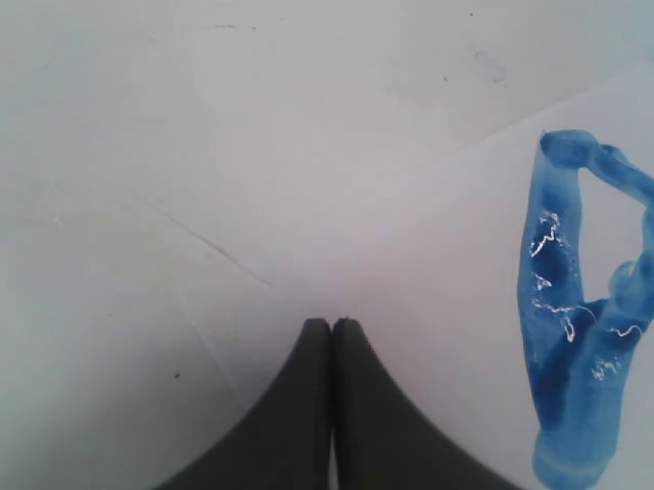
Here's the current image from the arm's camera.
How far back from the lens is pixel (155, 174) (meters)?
0.139m
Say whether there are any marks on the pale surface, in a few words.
Yes, there are marks.
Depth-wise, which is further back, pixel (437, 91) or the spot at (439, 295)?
pixel (437, 91)
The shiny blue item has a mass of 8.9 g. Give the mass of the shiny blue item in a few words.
8.9 g
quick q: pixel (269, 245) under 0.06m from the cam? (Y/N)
N
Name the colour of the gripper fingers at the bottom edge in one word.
Black
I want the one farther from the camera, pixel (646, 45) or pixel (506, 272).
pixel (646, 45)
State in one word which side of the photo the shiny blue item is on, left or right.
Right
